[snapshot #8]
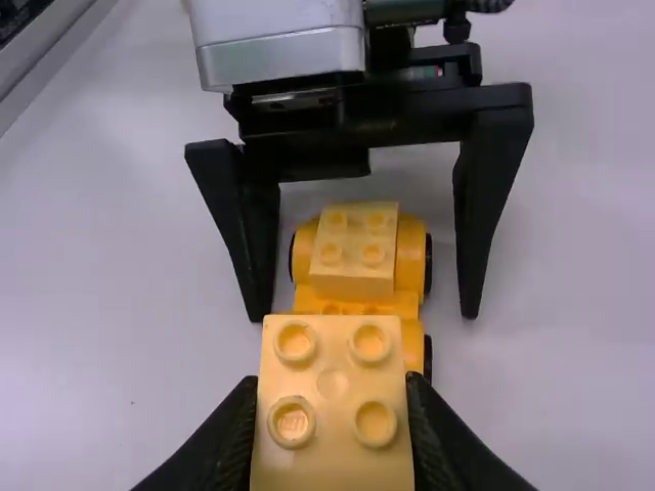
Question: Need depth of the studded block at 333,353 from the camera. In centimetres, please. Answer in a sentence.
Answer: The distance between the camera and the studded block at 333,353 comes out to 9.0 centimetres.

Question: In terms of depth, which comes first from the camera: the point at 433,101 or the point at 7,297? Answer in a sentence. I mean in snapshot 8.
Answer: The nearer to the camera, of the point at 433,101 and the point at 7,297, is the point at 433,101.

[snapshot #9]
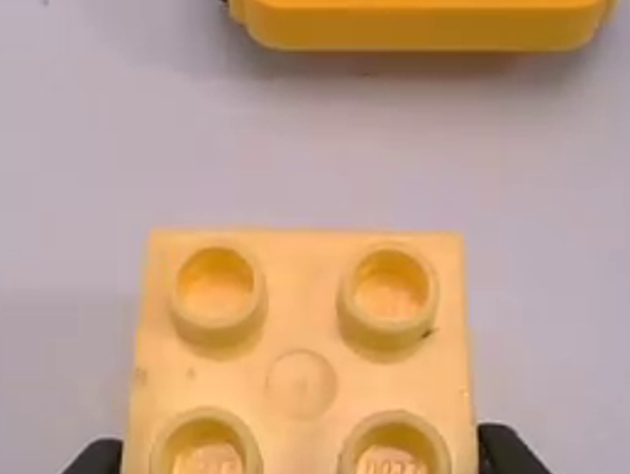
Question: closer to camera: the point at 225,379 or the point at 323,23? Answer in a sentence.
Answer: For the point at 225,379 versus the point at 323,23, closer to the camera is the point at 225,379.

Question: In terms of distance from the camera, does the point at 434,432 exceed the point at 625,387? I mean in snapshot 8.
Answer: No

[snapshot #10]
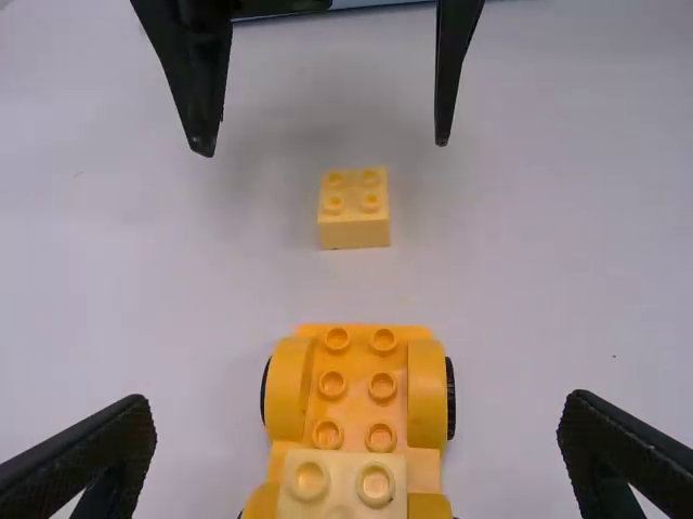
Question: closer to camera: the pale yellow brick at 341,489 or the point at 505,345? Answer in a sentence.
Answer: Checking the pale yellow brick at 341,489 against the point at 505,345, the one with less depth is the pale yellow brick at 341,489.

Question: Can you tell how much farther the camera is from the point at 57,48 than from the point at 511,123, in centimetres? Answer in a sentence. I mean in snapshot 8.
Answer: Subtracting the depth of the point at 511,123 from that of the point at 57,48 gives 24.2 centimetres.

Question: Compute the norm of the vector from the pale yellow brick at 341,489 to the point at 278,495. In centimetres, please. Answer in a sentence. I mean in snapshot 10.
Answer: In the real scene, the pale yellow brick at 341,489 and the point at 278,495 are separated by 1.6 centimetres, point to point.

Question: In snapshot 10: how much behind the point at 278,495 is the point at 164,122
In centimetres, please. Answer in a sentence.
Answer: Along the optical axis, the point at 164,122 is offset behind the point at 278,495 by 17.8 centimetres.

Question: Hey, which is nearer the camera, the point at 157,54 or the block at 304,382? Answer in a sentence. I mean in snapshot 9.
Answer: Comparing the point at 157,54 and the block at 304,382, the smaller distance from the camera belongs to the block at 304,382.

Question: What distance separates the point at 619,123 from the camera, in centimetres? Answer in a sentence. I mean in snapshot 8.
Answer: The camera is separated from the point at 619,123 by 23.0 centimetres.

